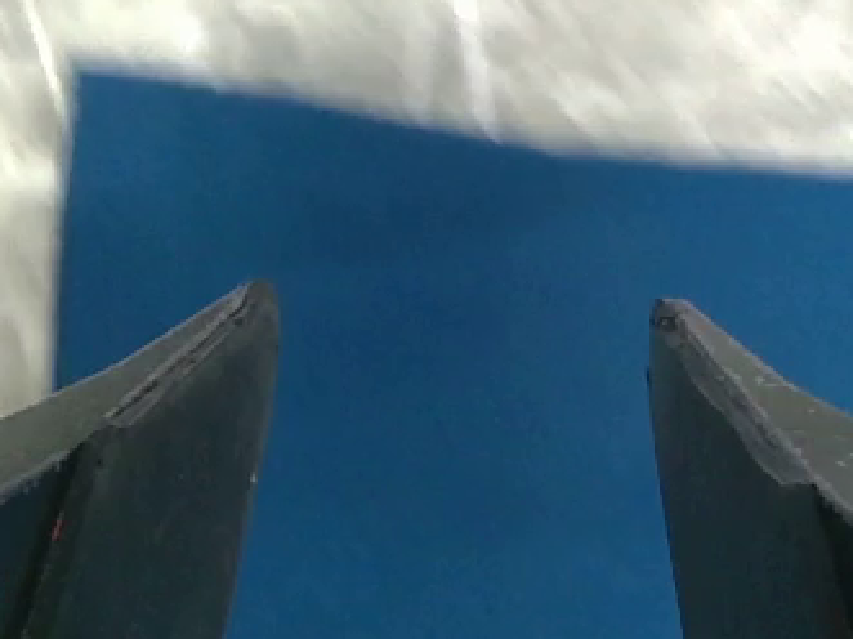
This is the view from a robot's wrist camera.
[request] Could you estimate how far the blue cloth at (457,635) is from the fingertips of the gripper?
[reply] Close to 14.1 centimeters.
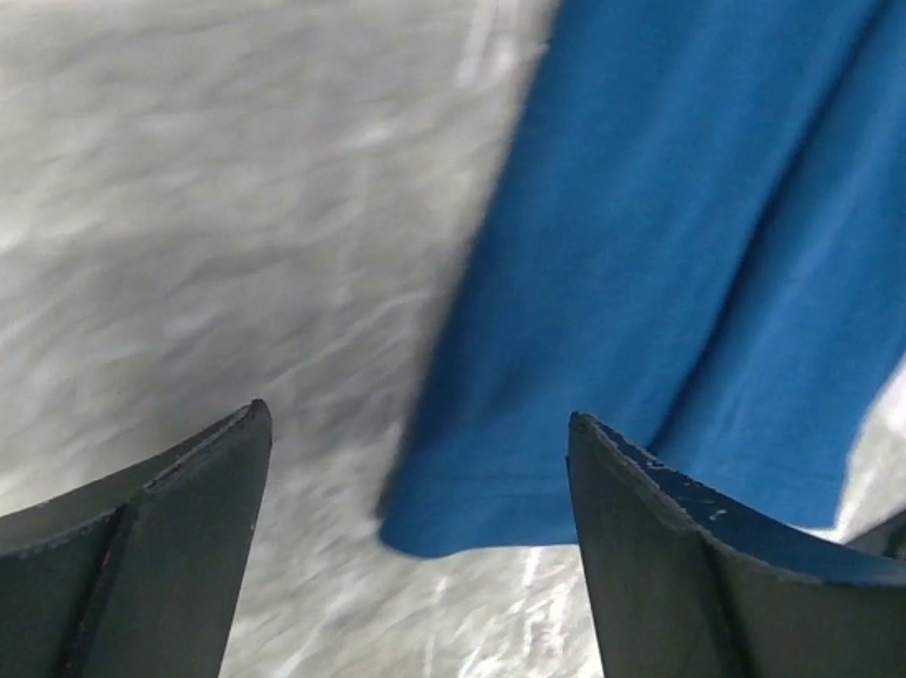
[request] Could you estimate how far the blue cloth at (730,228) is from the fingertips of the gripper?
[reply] Close to 11.6 centimeters.
